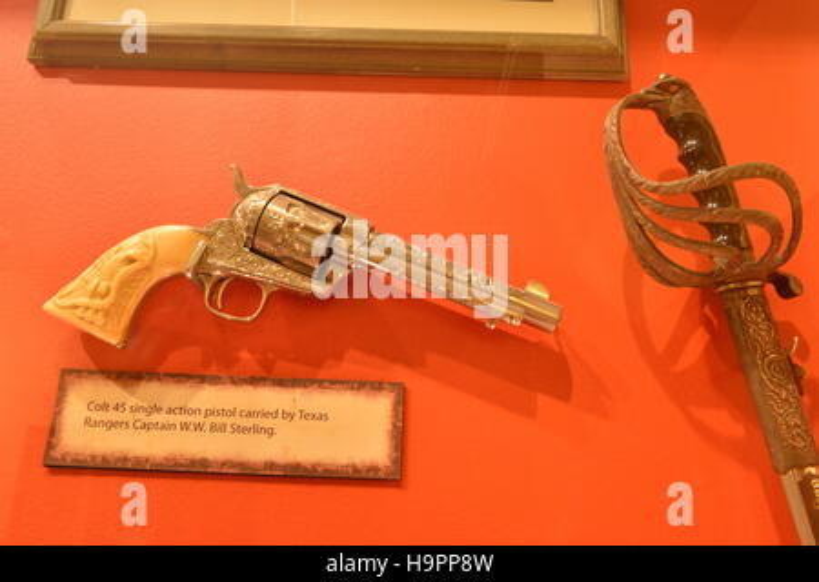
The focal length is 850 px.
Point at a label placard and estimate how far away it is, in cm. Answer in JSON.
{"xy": [226, 424], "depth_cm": 44.6}
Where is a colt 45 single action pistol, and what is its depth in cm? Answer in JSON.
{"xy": [277, 262], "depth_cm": 45.8}
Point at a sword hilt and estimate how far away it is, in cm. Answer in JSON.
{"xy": [703, 190], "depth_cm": 42.3}
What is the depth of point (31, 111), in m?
0.510
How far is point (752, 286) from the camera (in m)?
0.442
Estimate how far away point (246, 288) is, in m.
0.477
